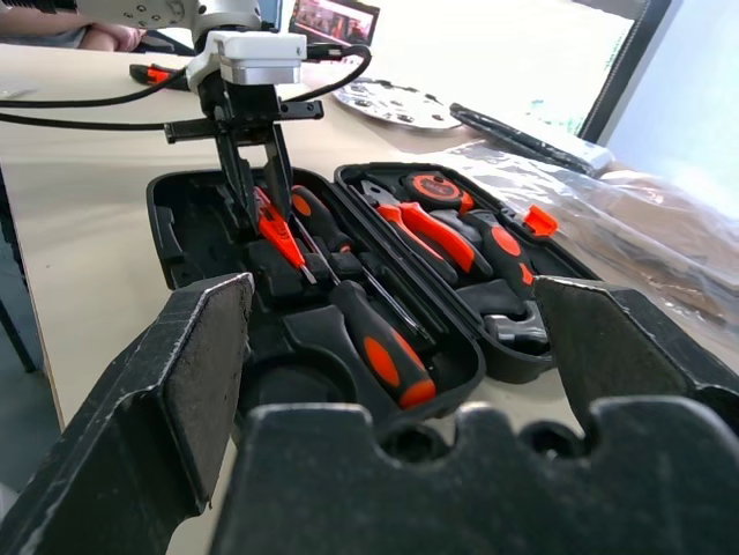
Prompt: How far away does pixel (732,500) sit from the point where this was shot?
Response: 4.3 centimetres

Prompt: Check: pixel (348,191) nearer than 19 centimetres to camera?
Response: no

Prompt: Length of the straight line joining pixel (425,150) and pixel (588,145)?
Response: 25.4 centimetres

